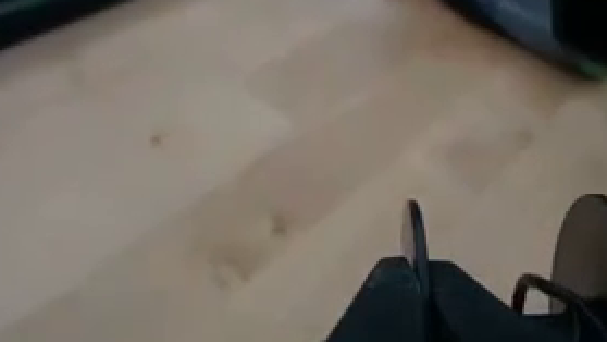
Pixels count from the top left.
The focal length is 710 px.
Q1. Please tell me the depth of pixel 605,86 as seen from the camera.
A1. Approximately 417 millimeters.

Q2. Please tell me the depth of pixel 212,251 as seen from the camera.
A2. Approximately 280 millimeters.

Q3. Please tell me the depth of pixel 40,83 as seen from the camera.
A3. Approximately 333 millimeters.

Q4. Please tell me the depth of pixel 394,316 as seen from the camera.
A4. Approximately 84 millimeters.

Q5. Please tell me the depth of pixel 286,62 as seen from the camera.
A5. Approximately 376 millimeters.

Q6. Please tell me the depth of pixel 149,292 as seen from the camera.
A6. Approximately 262 millimeters.

